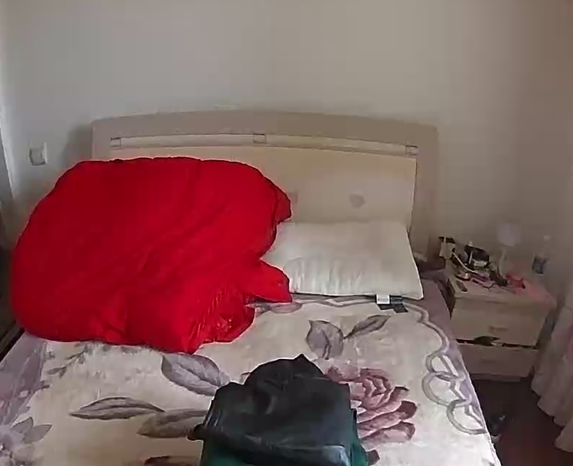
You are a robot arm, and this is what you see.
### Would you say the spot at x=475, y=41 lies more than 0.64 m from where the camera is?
Yep

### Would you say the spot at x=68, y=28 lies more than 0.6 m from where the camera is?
Yep

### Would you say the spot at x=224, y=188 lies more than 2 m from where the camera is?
Nope

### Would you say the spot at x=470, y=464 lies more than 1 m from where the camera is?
Nope

